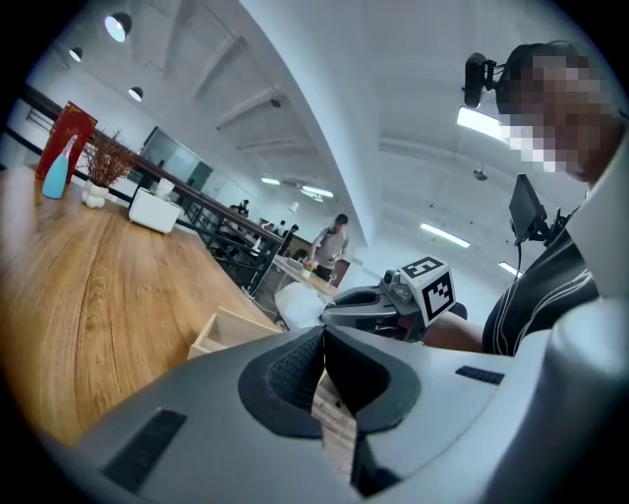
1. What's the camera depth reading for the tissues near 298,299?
0.19m
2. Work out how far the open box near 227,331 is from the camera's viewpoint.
0.25m
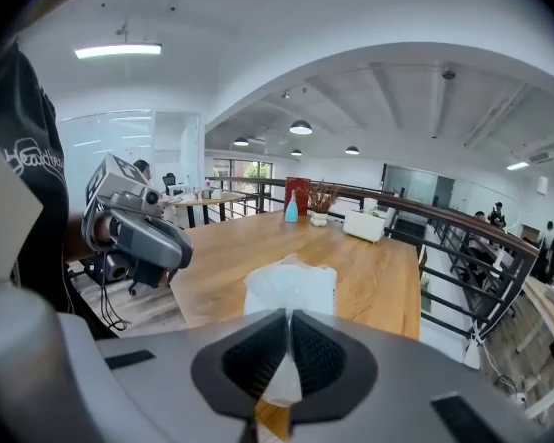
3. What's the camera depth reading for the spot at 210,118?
2.72m
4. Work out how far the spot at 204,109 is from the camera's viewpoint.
2.74m
